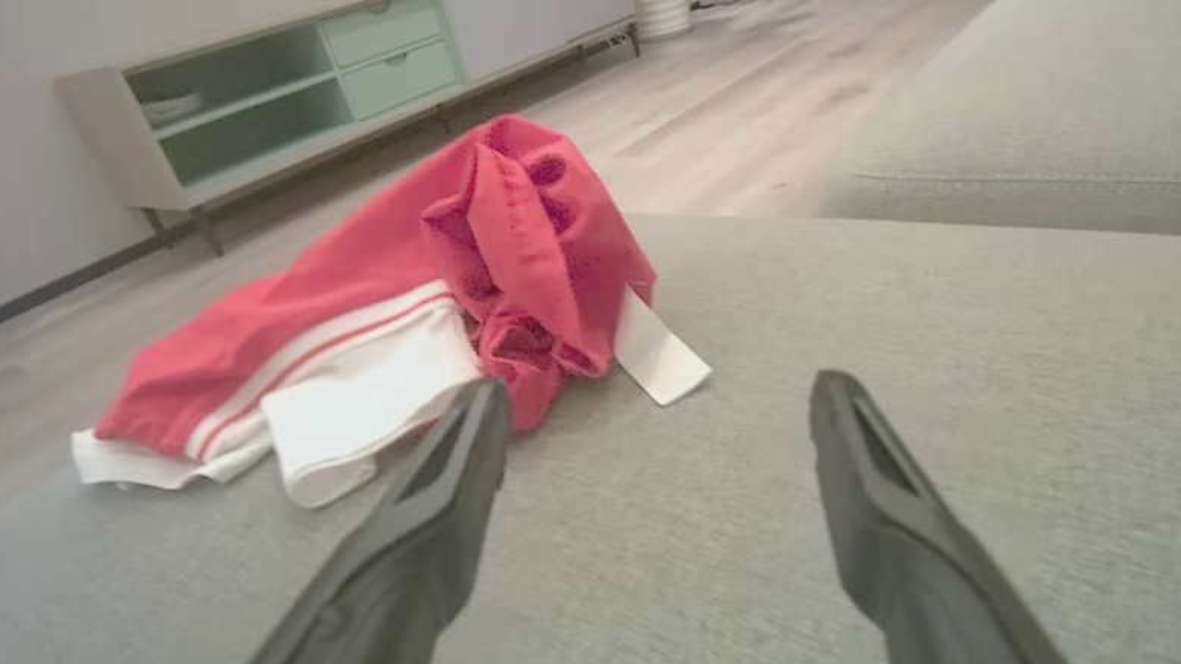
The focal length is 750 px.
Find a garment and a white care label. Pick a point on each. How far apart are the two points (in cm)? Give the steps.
Garment: at (470, 276), depth ≈ 33.8 cm
White care label: at (658, 360), depth ≈ 31.2 cm
Offset in the image plane ≈ 9.3 cm
Depth offset = 33.8 - 31.2 = 2.6 cm
Total distance = √(offset in the image plane² + depth offset²) = √(9.3² + 2.6²) = 9.7 cm
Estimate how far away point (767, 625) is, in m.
0.198
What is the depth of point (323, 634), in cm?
6.8
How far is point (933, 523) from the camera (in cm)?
7.9
